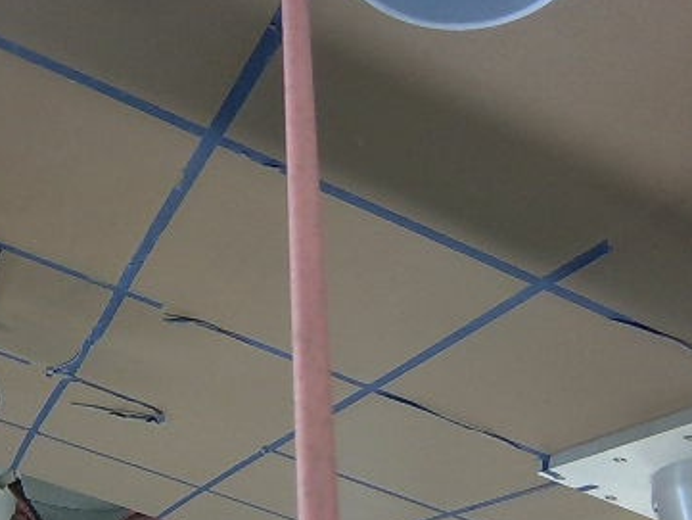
<question>How far does the camera sit from the spot at <206, 194>, in cm? Roughly is fine. Answer in a sentence.</question>
<answer>Its depth is about 58 centimeters.</answer>
<question>For this image, determine the depth of the spot at <246, 142>. Report lengths in cm. Roughly is fine. Tell me briefly.</question>
<answer>Looks like 53 centimeters.</answer>
<question>From the camera, how far is the spot at <62, 513>, in cm? Roughly is fine. Answer in a sentence.</question>
<answer>I'd estimate 218 centimeters.</answer>
<question>What depth does the camera see the spot at <576, 4> at, in cm? Roughly is fine. Tell me briefly.</question>
<answer>Close to 41 centimeters.</answer>
<question>Determine whether the spot at <127, 114> is positioned farther from the camera than the spot at <165, 248>. True or false?</question>
<answer>false</answer>
